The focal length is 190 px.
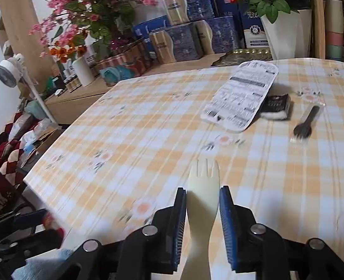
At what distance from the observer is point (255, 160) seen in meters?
0.253

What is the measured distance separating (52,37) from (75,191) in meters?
1.224

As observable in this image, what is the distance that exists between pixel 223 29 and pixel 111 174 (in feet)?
2.272

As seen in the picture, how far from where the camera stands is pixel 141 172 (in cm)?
31.7

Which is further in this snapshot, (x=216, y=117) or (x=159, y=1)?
(x=159, y=1)

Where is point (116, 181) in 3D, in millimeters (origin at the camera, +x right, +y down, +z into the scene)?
(-97, 71, 320)

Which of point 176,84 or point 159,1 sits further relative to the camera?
point 159,1

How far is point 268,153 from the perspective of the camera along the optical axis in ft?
0.833

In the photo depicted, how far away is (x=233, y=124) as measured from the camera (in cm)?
32.3

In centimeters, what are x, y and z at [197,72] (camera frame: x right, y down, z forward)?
(7.3, -20.9, 57.7)

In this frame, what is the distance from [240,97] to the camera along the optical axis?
0.346 meters

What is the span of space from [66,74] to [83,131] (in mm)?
1305

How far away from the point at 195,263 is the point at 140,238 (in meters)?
0.050

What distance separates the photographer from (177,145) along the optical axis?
336 millimetres

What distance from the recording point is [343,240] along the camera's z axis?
0.123 m

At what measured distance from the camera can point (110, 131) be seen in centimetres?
46.3

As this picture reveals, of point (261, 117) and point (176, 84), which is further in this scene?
point (176, 84)

